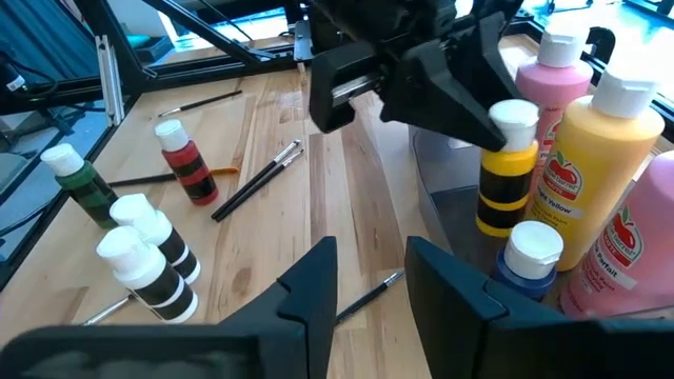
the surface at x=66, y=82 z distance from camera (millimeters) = 646
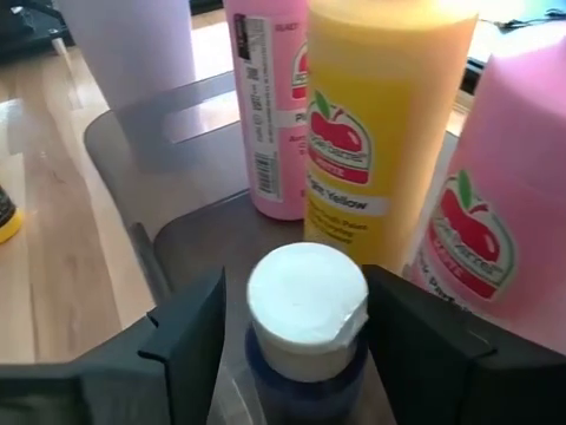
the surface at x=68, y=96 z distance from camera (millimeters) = 366
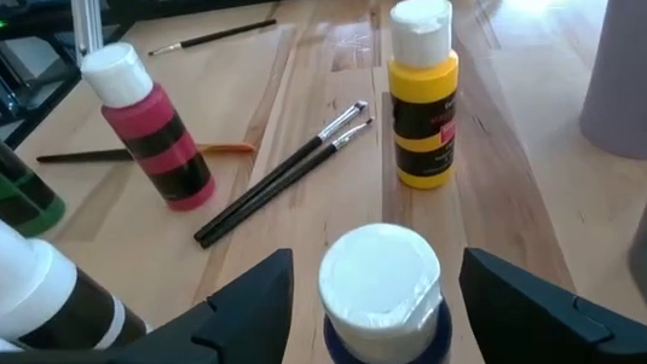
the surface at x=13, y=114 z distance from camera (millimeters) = 2221
